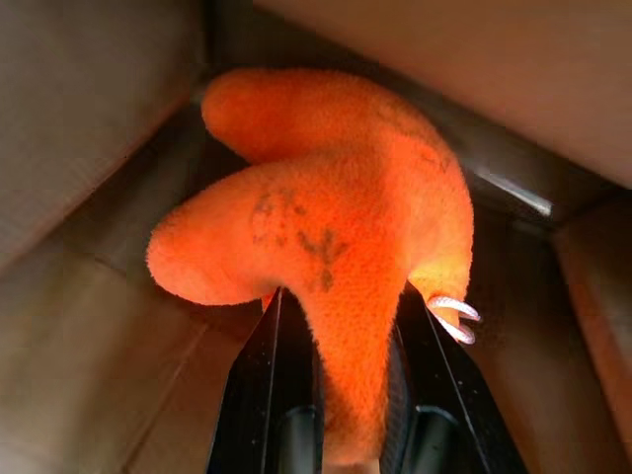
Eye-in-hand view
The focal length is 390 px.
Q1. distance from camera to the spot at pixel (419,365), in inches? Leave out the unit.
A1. 2.5

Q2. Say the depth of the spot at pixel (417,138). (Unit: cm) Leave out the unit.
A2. 9.6

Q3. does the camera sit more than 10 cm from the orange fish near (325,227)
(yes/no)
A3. No

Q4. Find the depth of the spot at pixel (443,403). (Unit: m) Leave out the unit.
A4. 0.061

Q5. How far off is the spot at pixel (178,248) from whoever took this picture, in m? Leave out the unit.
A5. 0.095

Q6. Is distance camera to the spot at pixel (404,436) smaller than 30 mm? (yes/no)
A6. No

